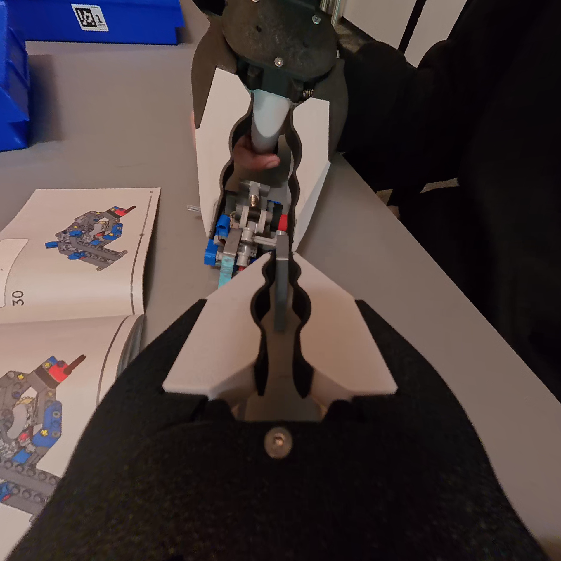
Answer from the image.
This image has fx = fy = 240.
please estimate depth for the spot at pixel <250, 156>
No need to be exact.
21 centimeters
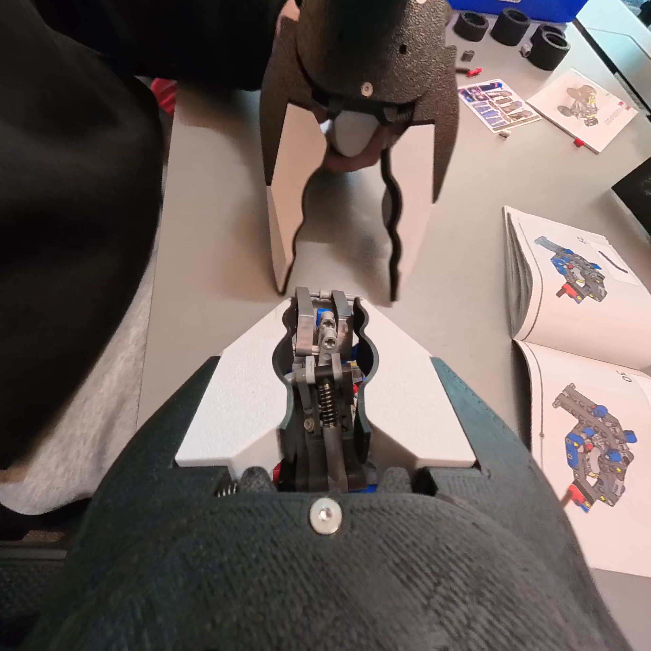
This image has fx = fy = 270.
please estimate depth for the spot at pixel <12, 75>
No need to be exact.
15 centimeters
